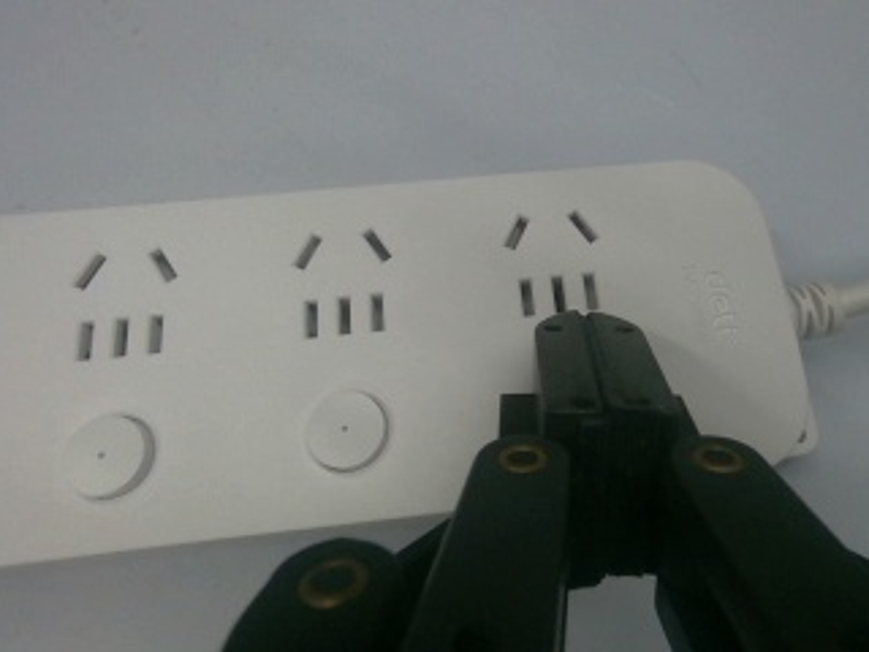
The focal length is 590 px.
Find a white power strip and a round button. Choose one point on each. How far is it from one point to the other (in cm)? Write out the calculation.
White power strip: at (237, 362), depth ≈ 11.1 cm
Round button: at (343, 427), depth ≈ 10.7 cm
Gap in the image plane ≈ 2.4 cm
Depth gap = 11.1 − 10.7 = 0.4 cm
Distance = √(gap in the image plane² + depth gap²) = √(2.4² + 0.4²) = 2.4 cm
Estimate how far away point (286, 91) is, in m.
0.166
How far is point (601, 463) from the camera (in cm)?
7.3
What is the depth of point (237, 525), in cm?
10.2
